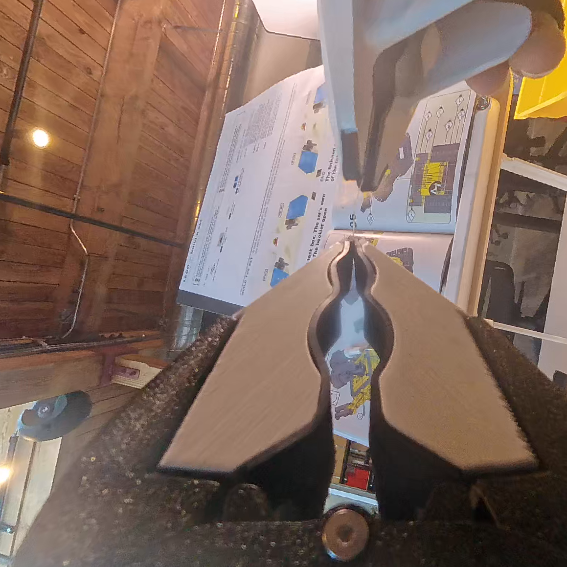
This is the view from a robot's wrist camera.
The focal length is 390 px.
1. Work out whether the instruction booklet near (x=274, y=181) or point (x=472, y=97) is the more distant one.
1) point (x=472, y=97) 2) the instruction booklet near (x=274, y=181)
2
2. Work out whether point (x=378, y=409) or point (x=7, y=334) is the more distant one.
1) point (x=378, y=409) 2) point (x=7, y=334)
2
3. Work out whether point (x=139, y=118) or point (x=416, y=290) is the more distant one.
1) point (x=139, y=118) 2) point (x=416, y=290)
1
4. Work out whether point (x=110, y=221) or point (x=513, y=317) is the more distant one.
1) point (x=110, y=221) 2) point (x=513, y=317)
1
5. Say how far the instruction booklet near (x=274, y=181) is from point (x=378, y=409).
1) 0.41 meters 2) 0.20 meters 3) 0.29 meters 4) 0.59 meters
1
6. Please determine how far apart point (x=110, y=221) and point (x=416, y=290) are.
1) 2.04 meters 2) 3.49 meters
2
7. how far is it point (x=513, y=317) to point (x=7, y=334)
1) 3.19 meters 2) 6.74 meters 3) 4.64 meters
1
